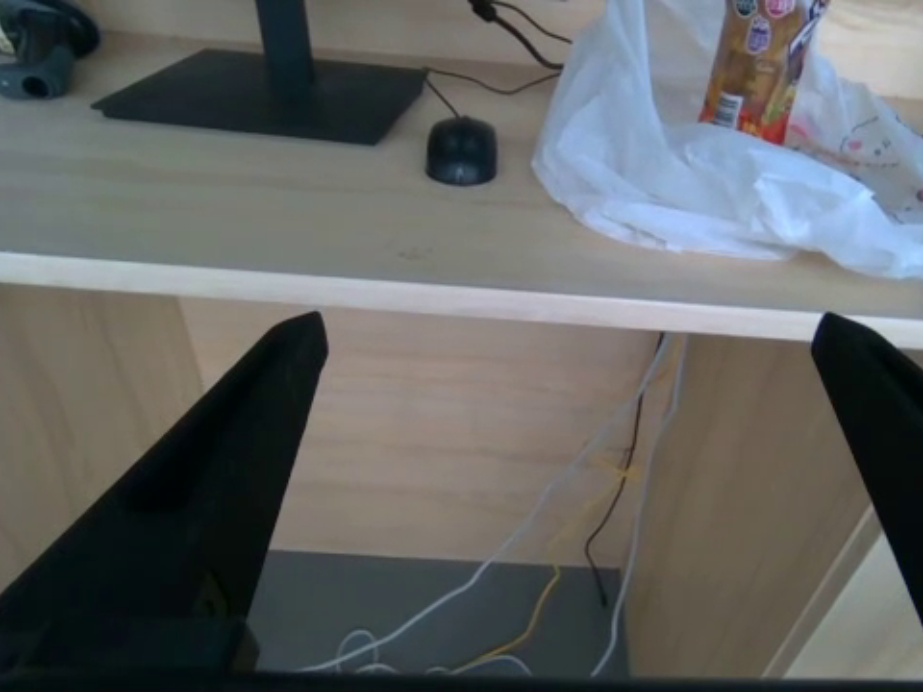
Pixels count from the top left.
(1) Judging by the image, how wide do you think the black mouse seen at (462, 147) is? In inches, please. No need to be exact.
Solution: 2 in
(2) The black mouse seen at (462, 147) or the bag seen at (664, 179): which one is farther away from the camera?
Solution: The black mouse
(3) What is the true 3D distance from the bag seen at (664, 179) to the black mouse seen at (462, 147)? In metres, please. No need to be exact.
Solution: 0.15 m
